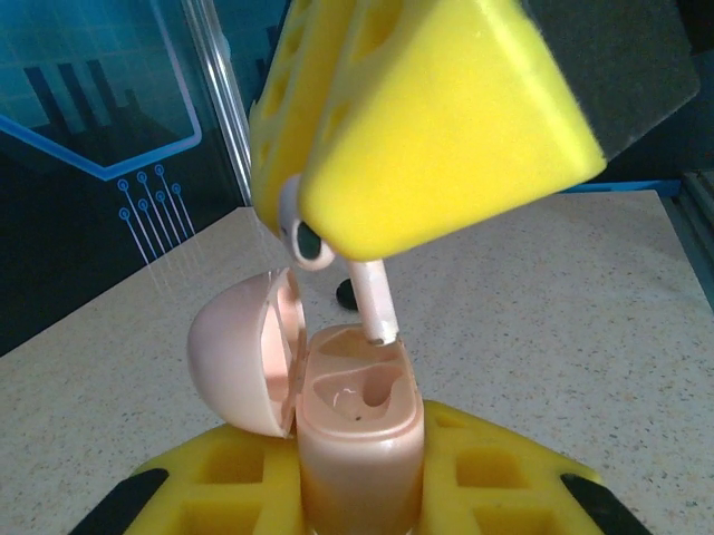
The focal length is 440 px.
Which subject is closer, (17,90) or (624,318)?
(624,318)

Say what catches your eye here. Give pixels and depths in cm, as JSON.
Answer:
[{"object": "white earbud", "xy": [376, 300], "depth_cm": 7.3}, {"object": "lid-open pink charging case", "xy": [359, 447], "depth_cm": 5.9}]

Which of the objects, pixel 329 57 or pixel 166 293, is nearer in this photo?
pixel 329 57

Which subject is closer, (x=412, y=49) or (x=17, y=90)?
(x=412, y=49)

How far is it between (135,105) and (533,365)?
667mm

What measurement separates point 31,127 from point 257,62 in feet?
1.238

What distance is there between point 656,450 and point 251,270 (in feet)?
1.557

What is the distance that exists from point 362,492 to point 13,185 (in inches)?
24.91

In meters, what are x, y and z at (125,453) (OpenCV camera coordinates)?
(-0.177, 0.143, 0.330)

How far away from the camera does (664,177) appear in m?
0.605

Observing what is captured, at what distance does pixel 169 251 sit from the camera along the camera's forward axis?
2.374 ft

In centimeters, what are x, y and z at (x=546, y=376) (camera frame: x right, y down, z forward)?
(13.9, 8.0, 31.7)

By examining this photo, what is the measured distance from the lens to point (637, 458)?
248mm

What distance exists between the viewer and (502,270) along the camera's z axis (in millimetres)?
462

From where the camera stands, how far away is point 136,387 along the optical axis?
40.2cm

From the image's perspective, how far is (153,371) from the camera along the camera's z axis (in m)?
0.420

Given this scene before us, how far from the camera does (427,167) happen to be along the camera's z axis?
56 mm

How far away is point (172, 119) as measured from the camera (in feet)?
2.384
